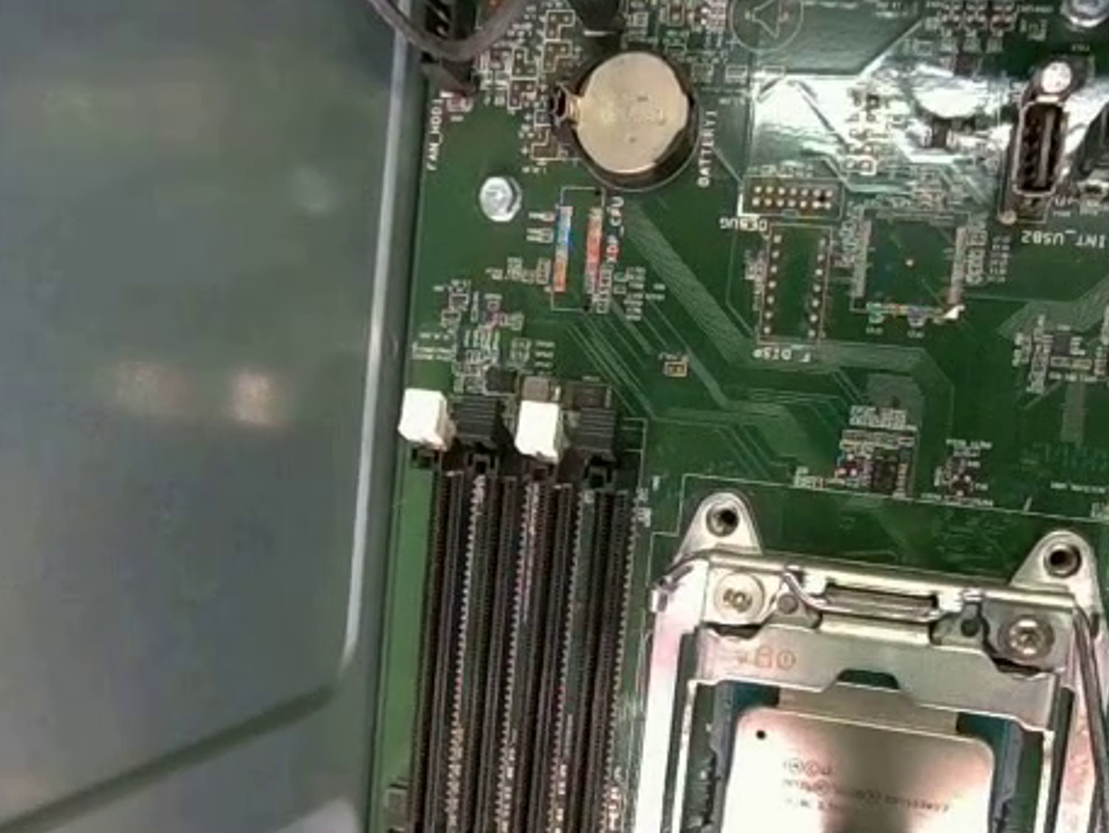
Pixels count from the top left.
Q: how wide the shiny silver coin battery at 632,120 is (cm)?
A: about 2.1 cm
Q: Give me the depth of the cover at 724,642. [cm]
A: about 16.3 cm
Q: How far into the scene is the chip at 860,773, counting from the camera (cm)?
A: about 15.5 cm
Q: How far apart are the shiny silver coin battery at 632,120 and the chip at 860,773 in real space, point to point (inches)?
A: about 4.5 in
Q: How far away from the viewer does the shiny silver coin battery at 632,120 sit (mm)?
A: about 159 mm
